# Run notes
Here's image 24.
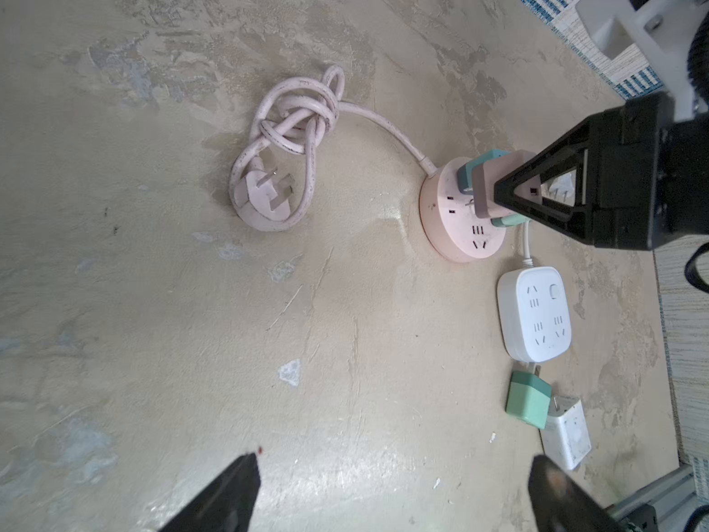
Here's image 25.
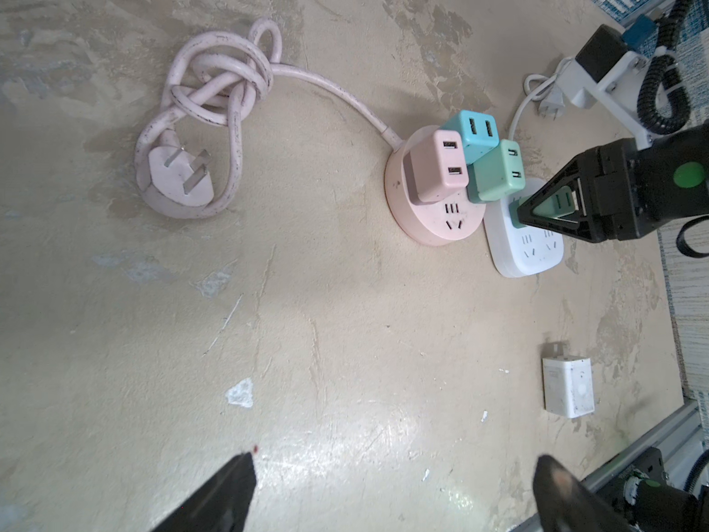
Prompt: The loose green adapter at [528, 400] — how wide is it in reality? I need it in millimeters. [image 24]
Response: 49 millimetres

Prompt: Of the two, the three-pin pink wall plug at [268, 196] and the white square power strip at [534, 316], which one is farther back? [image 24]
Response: the white square power strip

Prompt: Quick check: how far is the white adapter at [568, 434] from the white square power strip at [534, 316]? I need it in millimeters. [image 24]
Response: 127 millimetres

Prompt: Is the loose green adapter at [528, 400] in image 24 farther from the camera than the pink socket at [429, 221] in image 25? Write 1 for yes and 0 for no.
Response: 1

